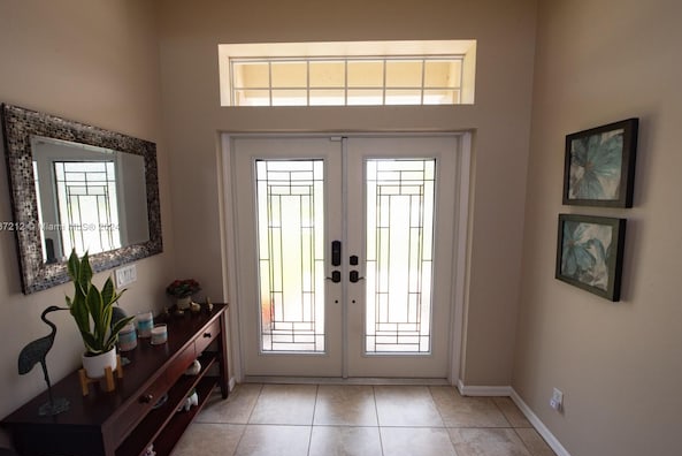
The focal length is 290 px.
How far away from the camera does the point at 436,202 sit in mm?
2378

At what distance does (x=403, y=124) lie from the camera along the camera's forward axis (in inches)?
86.3

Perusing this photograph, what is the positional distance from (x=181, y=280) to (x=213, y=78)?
1548 mm

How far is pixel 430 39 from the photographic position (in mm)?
2118

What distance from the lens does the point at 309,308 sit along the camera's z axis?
2538 mm

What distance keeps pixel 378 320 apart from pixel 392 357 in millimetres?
345

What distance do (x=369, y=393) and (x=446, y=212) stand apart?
63.3 inches

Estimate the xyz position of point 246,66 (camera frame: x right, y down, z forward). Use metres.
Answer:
(-0.77, -1.31, 2.38)

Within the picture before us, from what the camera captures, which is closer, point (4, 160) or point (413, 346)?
point (4, 160)

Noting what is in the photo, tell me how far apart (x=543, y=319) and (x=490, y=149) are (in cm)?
126

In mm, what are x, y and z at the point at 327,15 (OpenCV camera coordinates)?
(-98, -1524, 2102)

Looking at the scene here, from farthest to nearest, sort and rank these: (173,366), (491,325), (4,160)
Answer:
(491,325), (173,366), (4,160)

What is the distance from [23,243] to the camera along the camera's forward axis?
4.02ft

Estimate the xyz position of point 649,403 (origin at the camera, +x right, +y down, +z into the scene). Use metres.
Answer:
(1.38, 0.79, 1.32)

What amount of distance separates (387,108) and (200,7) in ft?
5.05

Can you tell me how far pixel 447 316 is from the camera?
2.50 meters

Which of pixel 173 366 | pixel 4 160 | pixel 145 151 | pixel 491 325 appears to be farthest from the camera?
pixel 491 325

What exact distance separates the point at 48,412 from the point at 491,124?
2.91m

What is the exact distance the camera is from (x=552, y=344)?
193cm

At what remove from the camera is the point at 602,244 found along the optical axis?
1518 millimetres

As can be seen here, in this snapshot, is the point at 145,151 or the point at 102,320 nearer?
the point at 102,320

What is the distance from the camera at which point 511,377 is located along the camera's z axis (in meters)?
2.38

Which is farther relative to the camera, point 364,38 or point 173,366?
point 364,38
